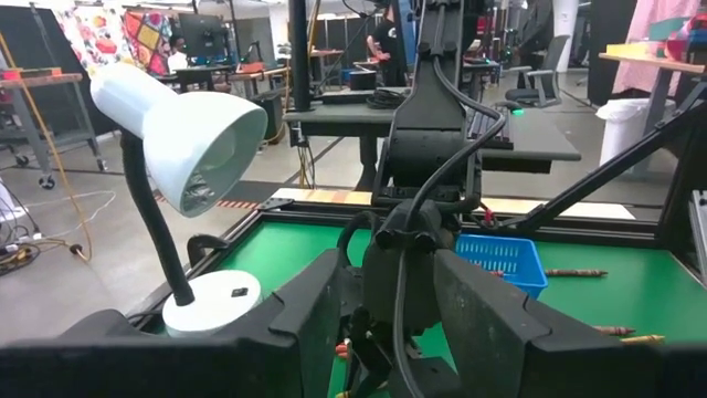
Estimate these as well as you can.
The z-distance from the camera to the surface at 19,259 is 2213 millimeters.
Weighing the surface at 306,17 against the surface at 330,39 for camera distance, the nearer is the surface at 306,17.
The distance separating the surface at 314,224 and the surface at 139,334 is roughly 369 millimeters.
